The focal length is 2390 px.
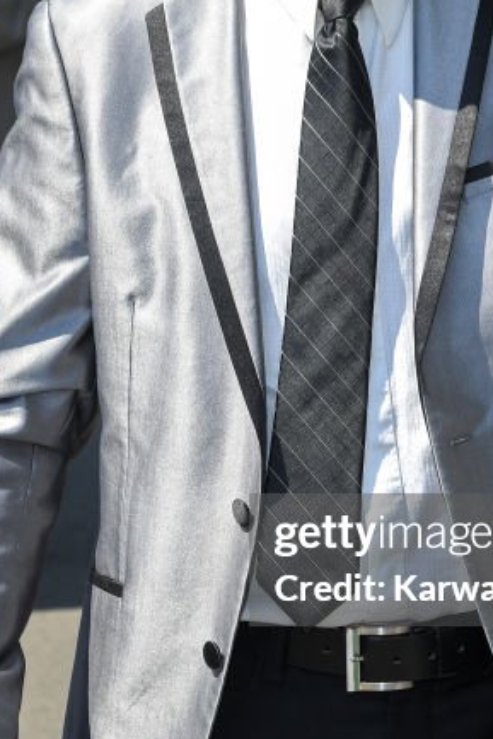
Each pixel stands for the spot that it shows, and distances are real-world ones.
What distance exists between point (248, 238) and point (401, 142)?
184mm

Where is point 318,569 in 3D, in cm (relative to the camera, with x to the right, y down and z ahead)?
(7, 19, 227)

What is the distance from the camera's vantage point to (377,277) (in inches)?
90.5

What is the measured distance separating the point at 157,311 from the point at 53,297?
12 cm

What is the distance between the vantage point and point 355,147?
2.32m

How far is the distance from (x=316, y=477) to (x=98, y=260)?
1.01 feet

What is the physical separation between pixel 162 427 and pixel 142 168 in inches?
10.2

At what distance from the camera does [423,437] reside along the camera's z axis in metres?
2.26

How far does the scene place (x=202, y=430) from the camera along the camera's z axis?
229 centimetres

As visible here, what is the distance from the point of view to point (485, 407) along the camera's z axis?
2253 millimetres

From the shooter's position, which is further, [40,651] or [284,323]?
[40,651]

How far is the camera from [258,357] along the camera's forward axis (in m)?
2.28

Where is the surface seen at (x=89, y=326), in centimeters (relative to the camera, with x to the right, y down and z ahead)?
(-16, -4, 239)

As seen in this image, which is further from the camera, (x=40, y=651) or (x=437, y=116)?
(x=40, y=651)

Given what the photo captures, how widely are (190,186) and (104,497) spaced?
1.06 feet

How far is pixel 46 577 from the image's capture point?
6.74m

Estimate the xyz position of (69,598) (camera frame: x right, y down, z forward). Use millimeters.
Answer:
(-481, 621, 6566)

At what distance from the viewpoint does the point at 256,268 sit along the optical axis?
2.31m

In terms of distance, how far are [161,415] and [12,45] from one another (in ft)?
14.2

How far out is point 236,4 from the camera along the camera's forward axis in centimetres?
240

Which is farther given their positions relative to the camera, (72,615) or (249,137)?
(72,615)
